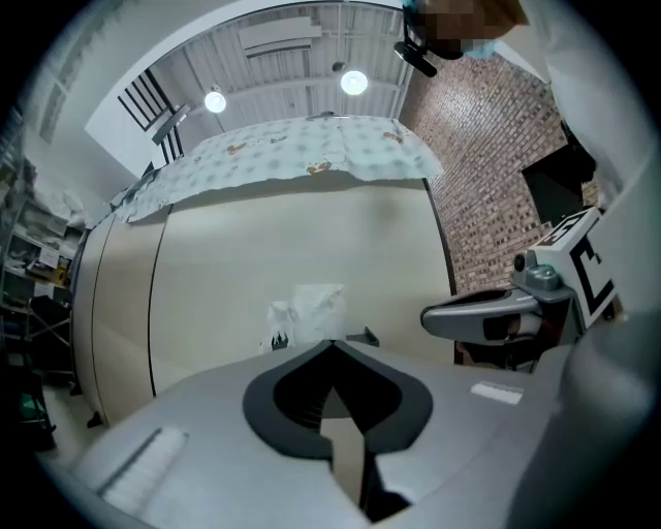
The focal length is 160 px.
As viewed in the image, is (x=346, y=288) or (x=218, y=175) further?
(x=218, y=175)

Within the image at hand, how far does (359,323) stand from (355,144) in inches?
20.57

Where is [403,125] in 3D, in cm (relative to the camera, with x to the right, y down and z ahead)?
(27.4, -51.8, 43.9)

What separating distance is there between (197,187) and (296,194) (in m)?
0.368

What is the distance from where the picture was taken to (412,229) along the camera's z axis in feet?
1.137

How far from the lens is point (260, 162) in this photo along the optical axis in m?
0.405

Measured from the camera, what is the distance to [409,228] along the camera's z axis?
348 mm

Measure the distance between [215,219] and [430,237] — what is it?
57.5 centimetres

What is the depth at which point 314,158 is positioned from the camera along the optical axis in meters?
0.383

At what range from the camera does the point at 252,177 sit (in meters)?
0.389

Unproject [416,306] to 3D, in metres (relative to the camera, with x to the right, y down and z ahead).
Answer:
(0.183, 0.092, 0.299)

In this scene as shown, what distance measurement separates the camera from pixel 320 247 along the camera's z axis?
1.114 ft

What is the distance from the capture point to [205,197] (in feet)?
1.307

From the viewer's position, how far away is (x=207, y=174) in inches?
16.36

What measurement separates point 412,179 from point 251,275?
0.501m

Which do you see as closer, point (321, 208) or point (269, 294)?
point (269, 294)

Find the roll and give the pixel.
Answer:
[307,313]
